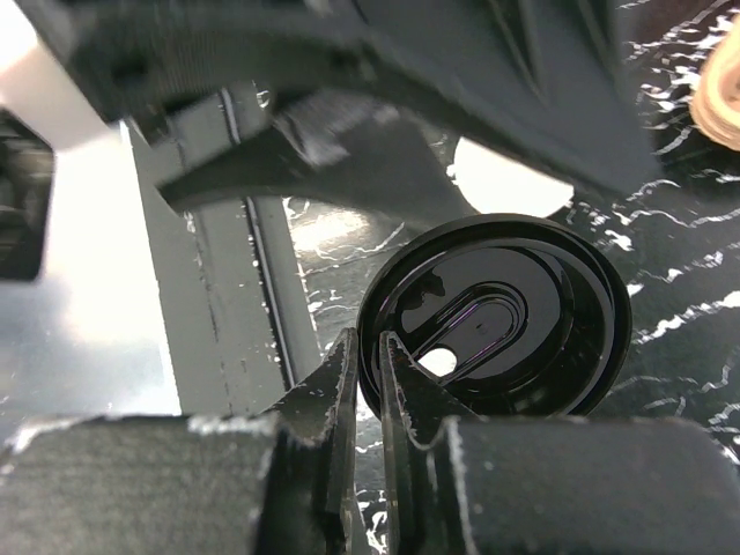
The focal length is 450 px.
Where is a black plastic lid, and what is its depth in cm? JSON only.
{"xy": [502, 289], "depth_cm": 15.2}
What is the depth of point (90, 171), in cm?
52.6
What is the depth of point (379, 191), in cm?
18.2
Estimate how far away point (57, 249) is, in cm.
52.5
